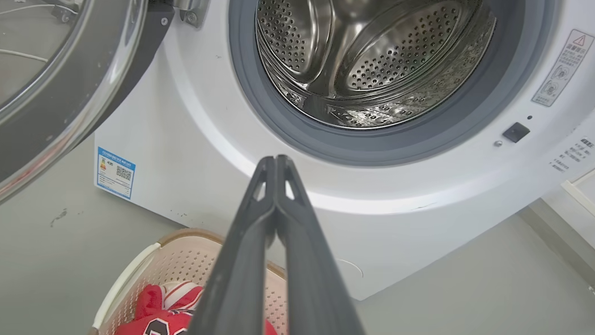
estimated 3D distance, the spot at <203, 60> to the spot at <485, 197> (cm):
42.3
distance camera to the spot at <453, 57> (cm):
64.9
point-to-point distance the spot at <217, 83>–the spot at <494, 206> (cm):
42.1
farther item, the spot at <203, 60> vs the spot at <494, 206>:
spot at <494, 206>
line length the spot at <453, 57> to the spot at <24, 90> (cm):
75.4
